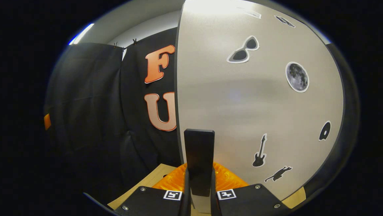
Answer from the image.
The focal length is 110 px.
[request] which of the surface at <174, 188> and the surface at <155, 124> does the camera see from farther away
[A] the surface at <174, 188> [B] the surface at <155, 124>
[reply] [B] the surface at <155, 124>
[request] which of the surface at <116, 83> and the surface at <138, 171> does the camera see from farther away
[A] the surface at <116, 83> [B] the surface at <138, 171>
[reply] [B] the surface at <138, 171>
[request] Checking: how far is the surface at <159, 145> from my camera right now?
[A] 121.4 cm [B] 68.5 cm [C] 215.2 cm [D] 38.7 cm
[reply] [B] 68.5 cm
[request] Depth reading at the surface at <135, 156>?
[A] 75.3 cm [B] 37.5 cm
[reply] [A] 75.3 cm
